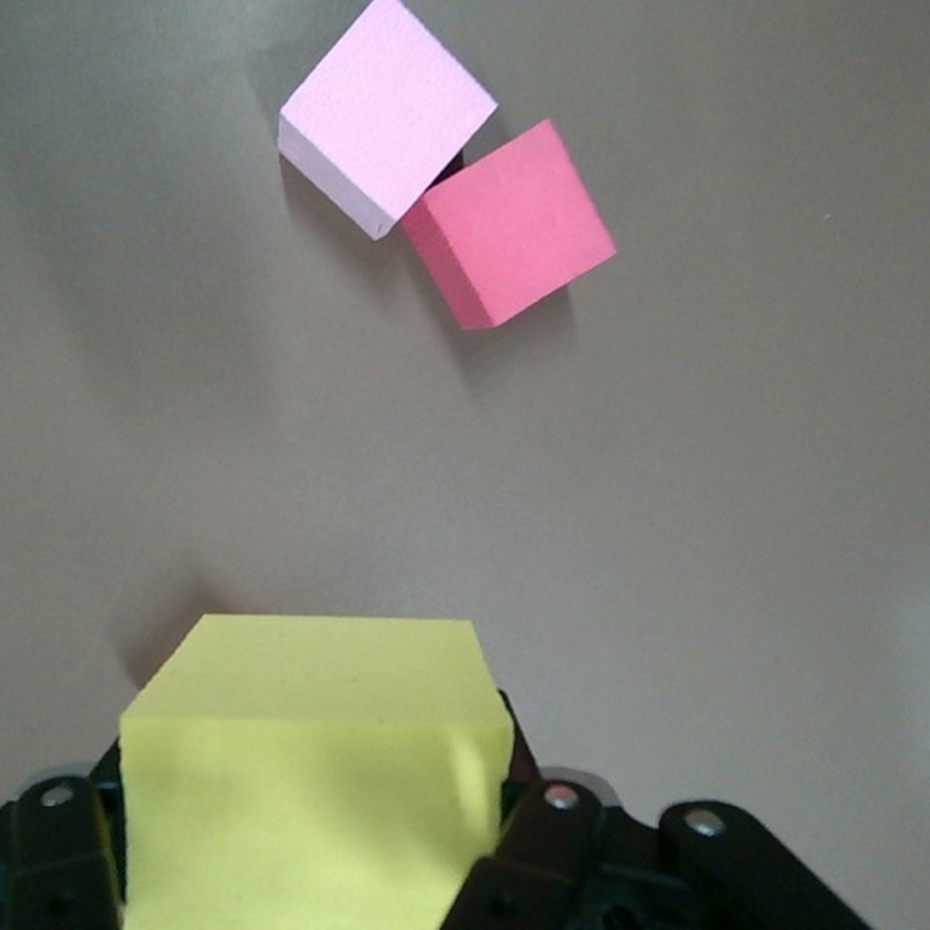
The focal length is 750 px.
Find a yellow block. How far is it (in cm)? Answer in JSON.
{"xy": [316, 760], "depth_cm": 11.3}
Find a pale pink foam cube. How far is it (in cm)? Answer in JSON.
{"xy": [390, 107], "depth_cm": 28.1}
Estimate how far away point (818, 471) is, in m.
0.396
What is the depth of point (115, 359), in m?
0.345
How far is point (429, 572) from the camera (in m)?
0.381
